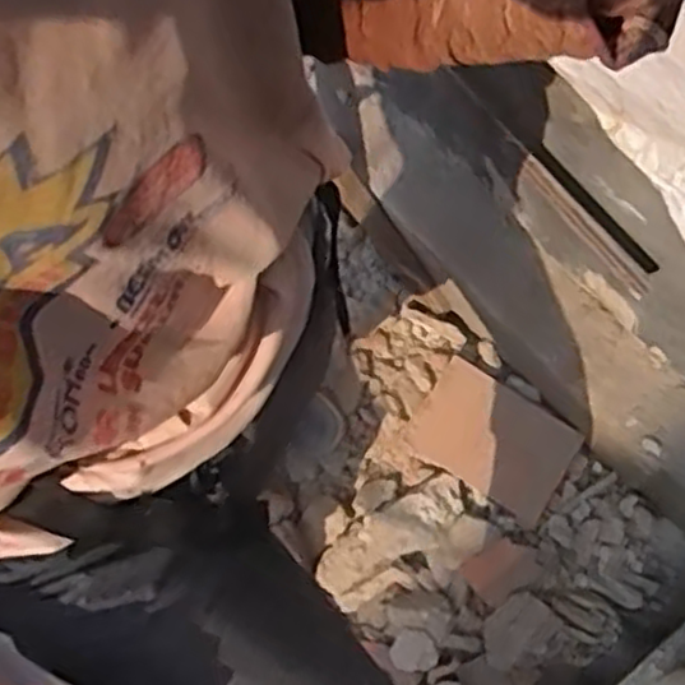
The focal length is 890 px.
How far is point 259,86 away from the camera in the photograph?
14.01 inches

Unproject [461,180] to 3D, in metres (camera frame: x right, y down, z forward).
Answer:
(0.182, -0.246, 1.336)

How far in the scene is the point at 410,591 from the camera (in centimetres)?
137.4

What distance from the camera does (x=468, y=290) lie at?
4.284 feet

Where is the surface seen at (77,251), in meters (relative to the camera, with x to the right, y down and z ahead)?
(-0.087, -0.030, 0.306)

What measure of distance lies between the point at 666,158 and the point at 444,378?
2.342 feet

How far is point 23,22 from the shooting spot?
0.753 ft

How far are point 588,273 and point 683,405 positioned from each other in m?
0.229

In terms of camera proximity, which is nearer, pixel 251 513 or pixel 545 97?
pixel 251 513

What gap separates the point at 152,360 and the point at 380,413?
103.0cm

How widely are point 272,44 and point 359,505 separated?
1.106 m

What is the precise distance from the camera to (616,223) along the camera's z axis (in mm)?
1029

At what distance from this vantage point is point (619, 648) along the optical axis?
4.195 ft

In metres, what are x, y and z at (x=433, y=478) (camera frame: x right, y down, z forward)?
(0.143, 0.213, 1.375)

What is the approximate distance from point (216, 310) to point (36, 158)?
0.576 ft

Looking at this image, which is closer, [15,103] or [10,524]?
[15,103]

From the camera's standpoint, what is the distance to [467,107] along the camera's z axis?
109.7 centimetres

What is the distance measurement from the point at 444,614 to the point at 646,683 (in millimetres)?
336

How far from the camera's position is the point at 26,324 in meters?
0.321

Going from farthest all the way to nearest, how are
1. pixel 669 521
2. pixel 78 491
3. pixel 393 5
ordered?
pixel 669 521 > pixel 78 491 > pixel 393 5

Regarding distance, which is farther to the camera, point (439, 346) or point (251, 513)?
point (439, 346)

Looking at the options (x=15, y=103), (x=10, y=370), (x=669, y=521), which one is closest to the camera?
(x=15, y=103)

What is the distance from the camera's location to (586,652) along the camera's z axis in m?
1.283
